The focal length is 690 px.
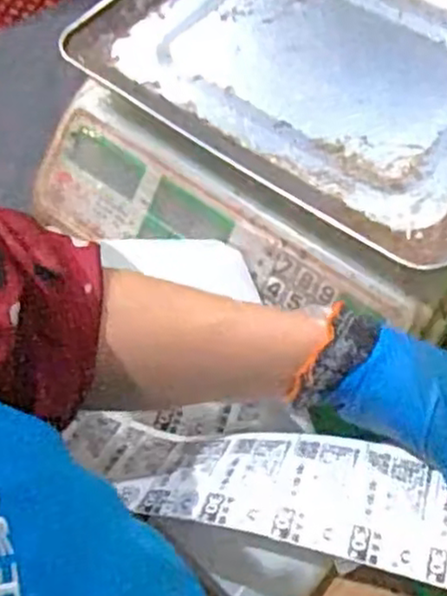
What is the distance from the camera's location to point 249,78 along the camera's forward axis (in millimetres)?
478

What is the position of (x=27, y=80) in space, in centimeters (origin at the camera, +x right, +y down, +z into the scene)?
(-18.5, -20.9, 66.5)

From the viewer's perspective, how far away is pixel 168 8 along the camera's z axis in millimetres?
515

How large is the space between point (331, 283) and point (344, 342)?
83 mm

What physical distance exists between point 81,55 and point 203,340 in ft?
0.774

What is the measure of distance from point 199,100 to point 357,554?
30.0cm

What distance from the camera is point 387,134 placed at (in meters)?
0.442

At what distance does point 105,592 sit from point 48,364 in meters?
0.114

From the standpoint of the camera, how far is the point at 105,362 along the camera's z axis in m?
0.393

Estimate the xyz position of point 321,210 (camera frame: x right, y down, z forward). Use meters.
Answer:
(0.060, -0.054, 0.415)

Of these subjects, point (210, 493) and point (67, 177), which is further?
point (67, 177)

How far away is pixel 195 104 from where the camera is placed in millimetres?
474

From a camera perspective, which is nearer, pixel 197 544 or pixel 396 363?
pixel 396 363

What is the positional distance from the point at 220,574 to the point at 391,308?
180 mm

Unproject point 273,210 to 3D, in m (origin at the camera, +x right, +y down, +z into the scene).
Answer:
(0.033, -0.059, 0.453)

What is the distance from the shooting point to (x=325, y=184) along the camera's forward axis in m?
0.432

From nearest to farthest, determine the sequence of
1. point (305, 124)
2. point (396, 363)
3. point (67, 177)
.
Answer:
point (396, 363)
point (305, 124)
point (67, 177)

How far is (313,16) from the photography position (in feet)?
1.632

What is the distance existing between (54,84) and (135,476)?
1.282ft

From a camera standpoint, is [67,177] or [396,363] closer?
[396,363]

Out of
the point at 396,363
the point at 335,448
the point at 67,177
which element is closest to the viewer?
the point at 396,363

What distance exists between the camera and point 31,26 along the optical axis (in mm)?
671

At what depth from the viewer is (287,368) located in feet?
1.271
